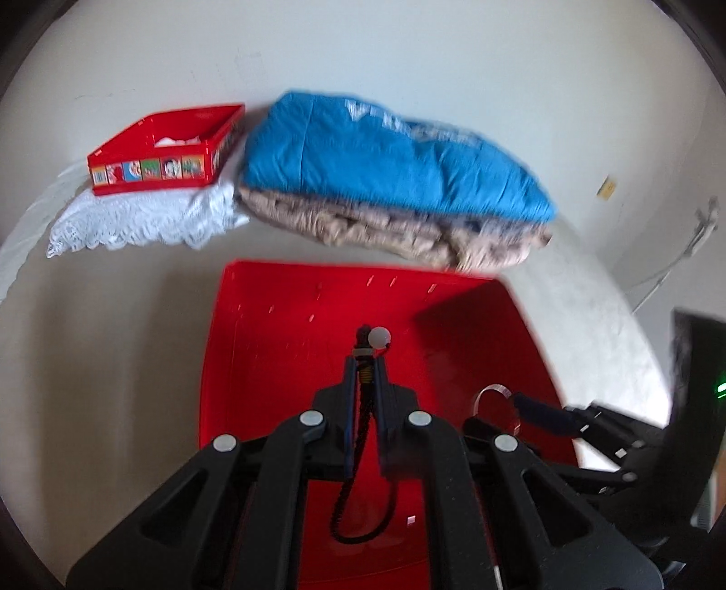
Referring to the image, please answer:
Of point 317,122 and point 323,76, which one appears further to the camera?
point 323,76

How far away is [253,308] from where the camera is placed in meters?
0.225

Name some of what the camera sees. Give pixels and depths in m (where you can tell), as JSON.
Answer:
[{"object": "folded blue quilt", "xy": [386, 159], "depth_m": 0.303}, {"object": "white bead", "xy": [379, 336], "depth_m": 0.126}, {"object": "bangle", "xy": [492, 393]}, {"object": "white lace cloth", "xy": [141, 218]}, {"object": "black cord necklace", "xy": [351, 538]}, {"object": "large red box", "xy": [280, 362], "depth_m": 0.216}]

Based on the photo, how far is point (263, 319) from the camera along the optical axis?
0.763ft

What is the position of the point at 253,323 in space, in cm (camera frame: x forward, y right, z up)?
(22.9, -9.7, -2.1)

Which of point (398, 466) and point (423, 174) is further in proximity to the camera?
point (423, 174)

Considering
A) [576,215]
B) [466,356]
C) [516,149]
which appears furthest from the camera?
[576,215]

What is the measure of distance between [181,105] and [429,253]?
1.849 ft

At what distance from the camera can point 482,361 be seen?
0.259m

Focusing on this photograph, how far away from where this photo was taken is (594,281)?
0.476 m

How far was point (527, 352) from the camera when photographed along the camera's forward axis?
0.212m

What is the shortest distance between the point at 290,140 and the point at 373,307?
21.6 cm

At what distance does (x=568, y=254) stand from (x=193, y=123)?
857 millimetres

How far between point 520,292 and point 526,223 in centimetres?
13.3

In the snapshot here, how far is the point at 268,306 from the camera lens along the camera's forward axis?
0.748 ft

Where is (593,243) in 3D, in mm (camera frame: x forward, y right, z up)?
(864, 965, 231)

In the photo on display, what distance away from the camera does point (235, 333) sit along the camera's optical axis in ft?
0.706

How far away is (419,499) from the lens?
16.6 cm
